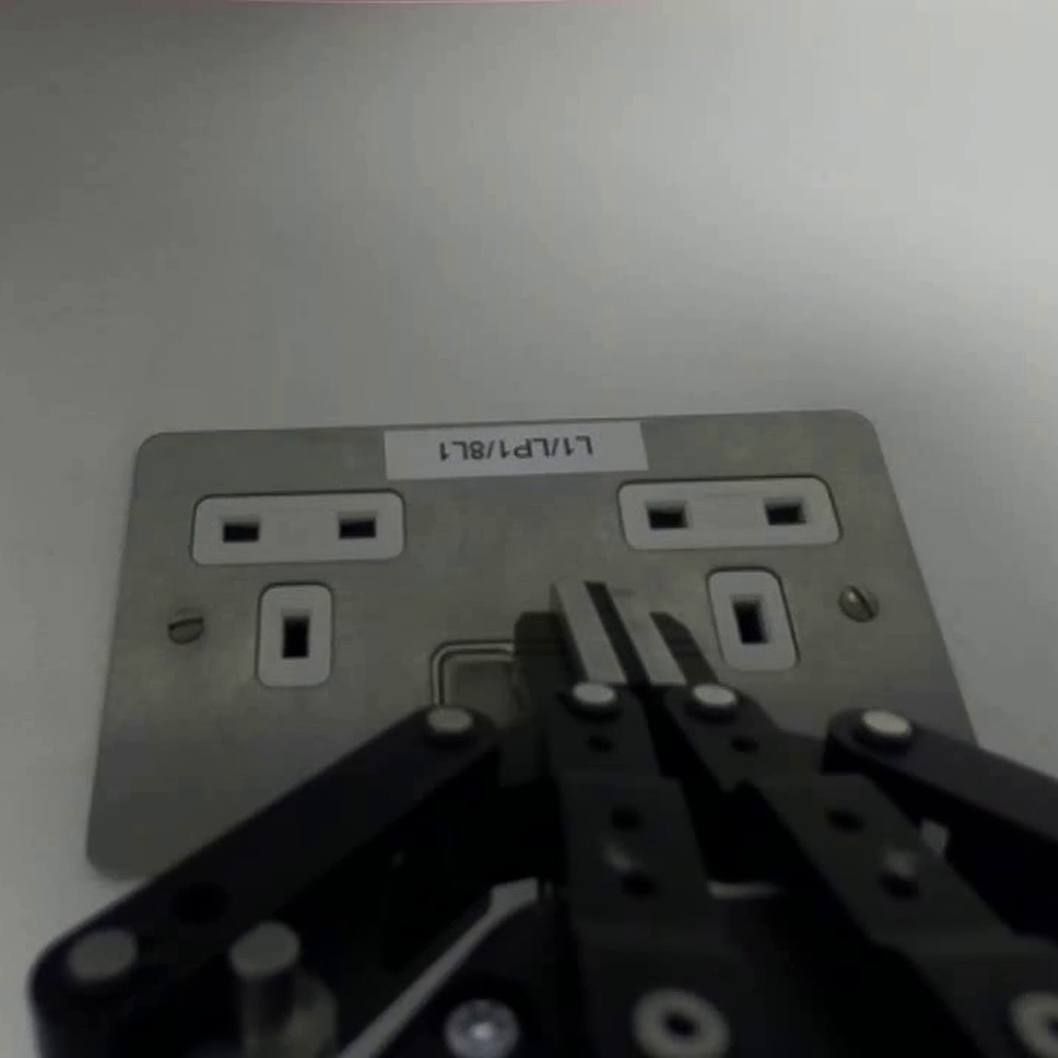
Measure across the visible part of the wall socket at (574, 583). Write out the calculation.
Actual size ≈ 14.9 cm
Edges: (110, 662), (905, 528)
Size in the image = √((905 - 110)² + (662 - 528)²) = 806 px
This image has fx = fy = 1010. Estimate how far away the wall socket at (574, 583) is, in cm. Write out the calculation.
Depth = focal length × actual size / size in the image = 1010 × 14.9 / 806 = 18.7 cm
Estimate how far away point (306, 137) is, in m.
0.250
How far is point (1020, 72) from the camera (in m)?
0.256
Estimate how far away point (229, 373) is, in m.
0.213
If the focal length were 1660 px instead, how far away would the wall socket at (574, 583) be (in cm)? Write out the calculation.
Depth = focal length × actual size / size in the image = 1660 × 14.9 / 806 = 30.7 cm
